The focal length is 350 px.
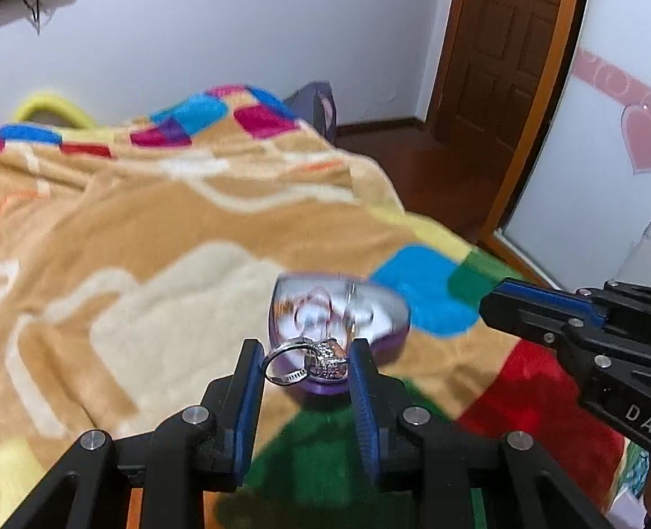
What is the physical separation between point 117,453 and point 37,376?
0.195 metres

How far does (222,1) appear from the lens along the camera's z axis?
39.88 inches

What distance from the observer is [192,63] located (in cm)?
112.9

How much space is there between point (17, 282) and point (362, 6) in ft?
5.762

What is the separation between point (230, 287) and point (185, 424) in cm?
21.3

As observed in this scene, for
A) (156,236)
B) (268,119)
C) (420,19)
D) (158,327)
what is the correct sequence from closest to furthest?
(158,327) → (156,236) → (268,119) → (420,19)

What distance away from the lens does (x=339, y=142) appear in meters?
1.830

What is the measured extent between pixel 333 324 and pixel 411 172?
159.7 cm

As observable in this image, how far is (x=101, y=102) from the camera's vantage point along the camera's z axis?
39.69 inches

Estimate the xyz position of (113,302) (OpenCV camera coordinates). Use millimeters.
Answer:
(-171, 31, 244)

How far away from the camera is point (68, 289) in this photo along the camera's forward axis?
0.783ft

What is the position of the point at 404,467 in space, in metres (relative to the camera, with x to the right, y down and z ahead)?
(0.018, 0.045, 0.067)

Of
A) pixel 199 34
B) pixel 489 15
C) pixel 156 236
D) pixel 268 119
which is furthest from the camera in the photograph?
pixel 489 15

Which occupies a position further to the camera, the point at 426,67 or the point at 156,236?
the point at 426,67

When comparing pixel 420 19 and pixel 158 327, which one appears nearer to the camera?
pixel 158 327

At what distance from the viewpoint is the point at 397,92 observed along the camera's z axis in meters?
1.878

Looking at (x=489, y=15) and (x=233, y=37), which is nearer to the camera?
(x=233, y=37)

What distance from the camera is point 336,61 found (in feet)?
4.929

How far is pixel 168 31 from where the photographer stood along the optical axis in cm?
98.2

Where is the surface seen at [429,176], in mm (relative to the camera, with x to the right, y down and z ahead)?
(539, -450, 1693)

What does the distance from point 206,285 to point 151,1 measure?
1.236m

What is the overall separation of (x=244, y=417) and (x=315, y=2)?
5.420 ft

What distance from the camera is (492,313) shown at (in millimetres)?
148
